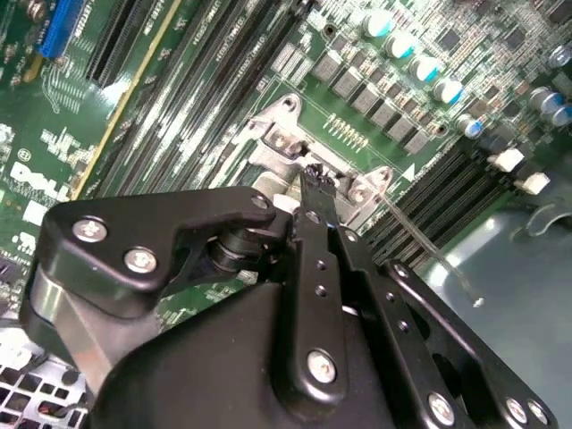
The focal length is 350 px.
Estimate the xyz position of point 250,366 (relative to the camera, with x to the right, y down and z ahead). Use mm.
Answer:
(-6, 28, 64)

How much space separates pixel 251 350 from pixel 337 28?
12.2 centimetres

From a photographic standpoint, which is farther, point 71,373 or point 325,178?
point 71,373

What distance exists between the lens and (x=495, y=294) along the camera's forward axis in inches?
6.53

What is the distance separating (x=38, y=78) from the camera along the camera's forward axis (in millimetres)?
140

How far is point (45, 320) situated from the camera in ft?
0.239

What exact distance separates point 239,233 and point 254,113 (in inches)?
2.52

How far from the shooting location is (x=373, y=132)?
0.157 m

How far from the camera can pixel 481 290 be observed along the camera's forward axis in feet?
0.568

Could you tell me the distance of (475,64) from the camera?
0.144m

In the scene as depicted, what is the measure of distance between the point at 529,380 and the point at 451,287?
0.058m

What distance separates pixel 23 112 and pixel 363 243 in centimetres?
14.9

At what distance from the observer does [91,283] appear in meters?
0.065

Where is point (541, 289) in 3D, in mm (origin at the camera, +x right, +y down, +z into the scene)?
(110, 33, 150)

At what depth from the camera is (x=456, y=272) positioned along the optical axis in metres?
0.190

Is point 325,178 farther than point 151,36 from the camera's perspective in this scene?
Yes

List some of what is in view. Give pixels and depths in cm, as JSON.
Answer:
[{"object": "lever", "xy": [419, 242], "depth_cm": 18.7}]
